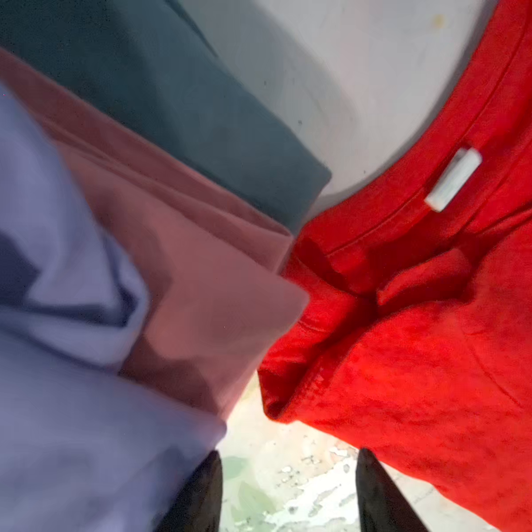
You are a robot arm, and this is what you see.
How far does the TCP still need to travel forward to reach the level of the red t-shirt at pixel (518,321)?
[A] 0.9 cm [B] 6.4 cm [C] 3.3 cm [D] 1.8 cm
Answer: [B] 6.4 cm
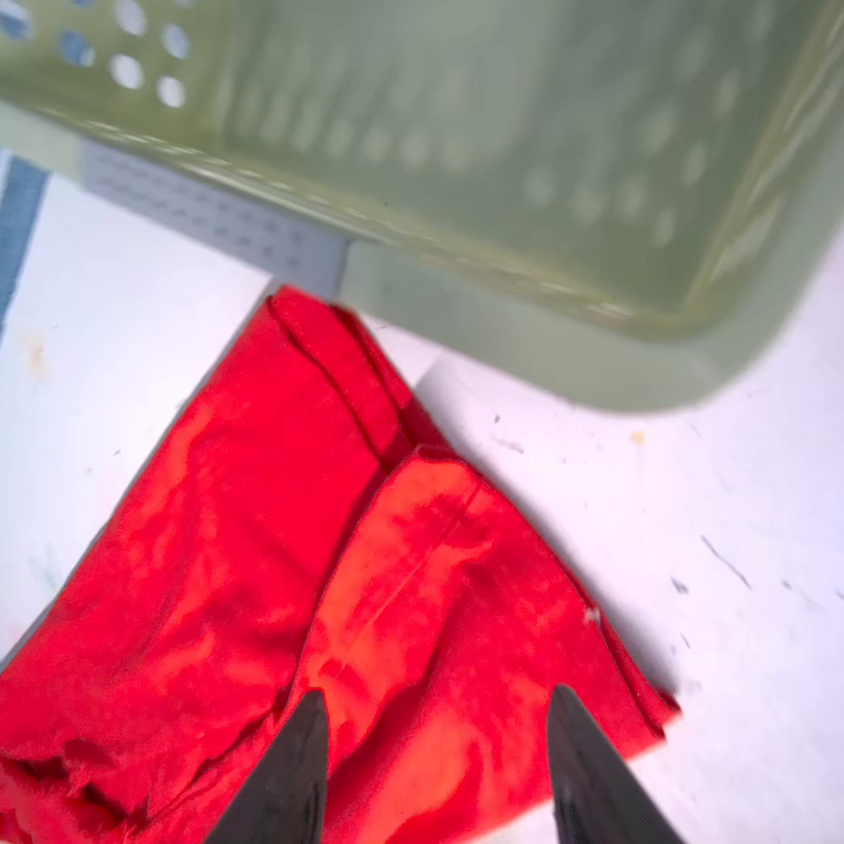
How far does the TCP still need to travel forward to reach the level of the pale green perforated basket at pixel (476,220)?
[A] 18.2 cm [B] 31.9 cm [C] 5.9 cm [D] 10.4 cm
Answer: [D] 10.4 cm
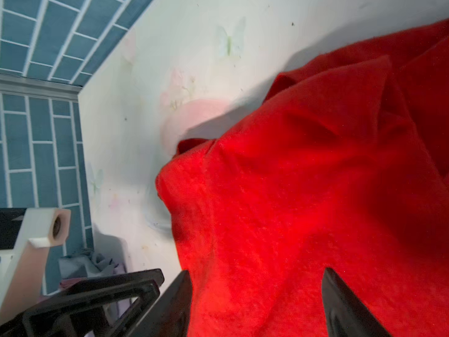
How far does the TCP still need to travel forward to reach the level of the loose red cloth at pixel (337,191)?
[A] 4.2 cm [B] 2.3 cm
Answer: [A] 4.2 cm
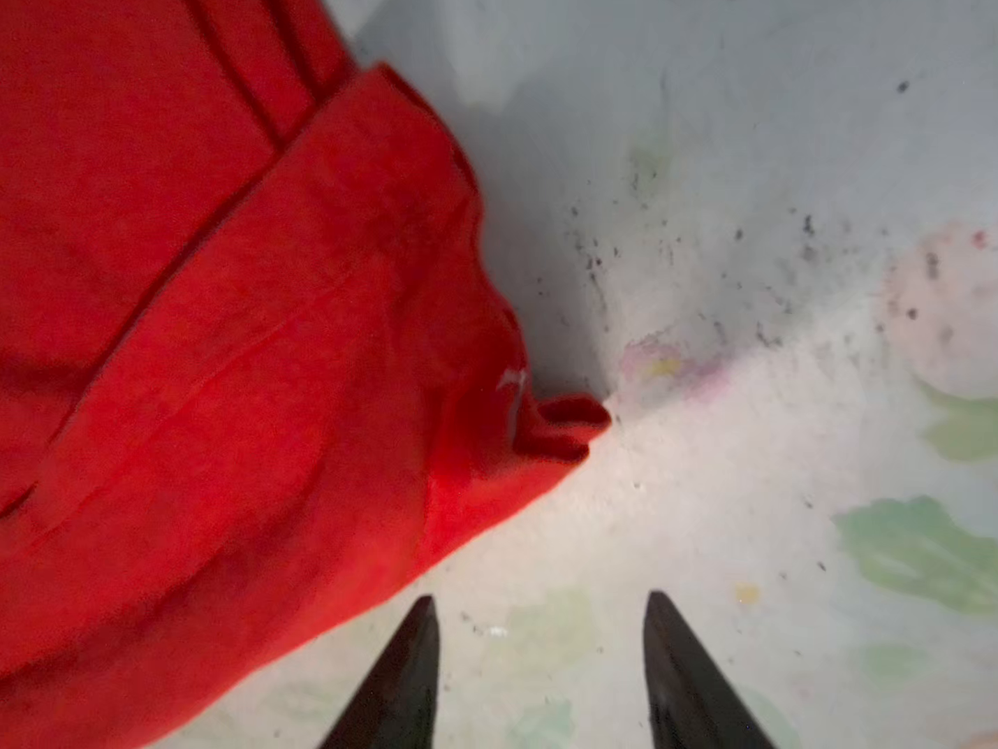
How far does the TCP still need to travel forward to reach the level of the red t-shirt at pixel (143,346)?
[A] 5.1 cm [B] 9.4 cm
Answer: [A] 5.1 cm
